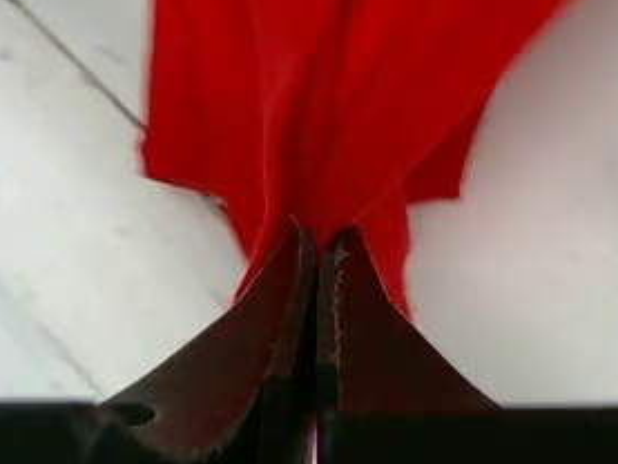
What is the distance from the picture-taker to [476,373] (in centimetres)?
29.1

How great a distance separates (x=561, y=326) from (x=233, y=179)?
12.2 centimetres

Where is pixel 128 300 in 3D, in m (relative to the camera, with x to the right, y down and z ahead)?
(-0.070, 0.026, 0.352)

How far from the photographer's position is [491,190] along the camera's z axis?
11.26 inches

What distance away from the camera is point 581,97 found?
0.893 ft

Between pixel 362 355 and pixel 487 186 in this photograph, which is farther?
pixel 487 186

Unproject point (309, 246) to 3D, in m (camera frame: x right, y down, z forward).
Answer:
(0.000, 0.002, 0.136)

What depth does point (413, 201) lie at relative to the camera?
294 millimetres

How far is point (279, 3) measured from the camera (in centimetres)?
20.6

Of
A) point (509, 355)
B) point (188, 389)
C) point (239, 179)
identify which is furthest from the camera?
point (239, 179)

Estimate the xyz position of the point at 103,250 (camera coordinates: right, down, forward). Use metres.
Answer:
(-0.081, 0.007, 0.356)

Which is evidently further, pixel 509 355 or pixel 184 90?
pixel 184 90

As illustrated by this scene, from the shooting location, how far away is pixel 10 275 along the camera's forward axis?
379 mm

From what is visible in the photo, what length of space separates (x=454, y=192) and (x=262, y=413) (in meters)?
0.22

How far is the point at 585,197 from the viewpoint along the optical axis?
0.896 feet

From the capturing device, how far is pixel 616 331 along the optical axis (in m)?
0.27

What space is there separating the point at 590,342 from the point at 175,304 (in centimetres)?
15.3

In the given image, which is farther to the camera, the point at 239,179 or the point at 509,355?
the point at 239,179

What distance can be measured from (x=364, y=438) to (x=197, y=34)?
288 mm

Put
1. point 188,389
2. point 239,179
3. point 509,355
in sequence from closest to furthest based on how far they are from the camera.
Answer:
point 188,389, point 509,355, point 239,179

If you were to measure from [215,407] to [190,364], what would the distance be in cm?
1.3

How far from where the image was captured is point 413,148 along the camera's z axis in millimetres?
200

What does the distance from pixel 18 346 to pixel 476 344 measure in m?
0.20
